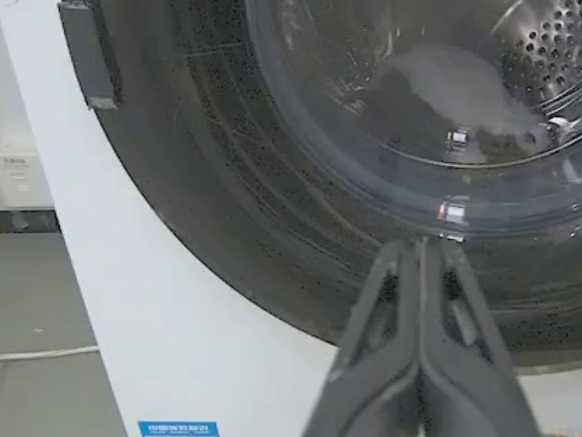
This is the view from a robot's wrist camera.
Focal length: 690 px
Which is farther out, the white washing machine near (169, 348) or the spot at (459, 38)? the white washing machine near (169, 348)
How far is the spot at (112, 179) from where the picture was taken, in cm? 49.0 cm
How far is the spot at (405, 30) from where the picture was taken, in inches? 17.3 in
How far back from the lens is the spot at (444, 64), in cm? 44.5 cm
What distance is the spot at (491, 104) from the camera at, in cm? 44.9 cm
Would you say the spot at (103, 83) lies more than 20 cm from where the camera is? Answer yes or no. yes
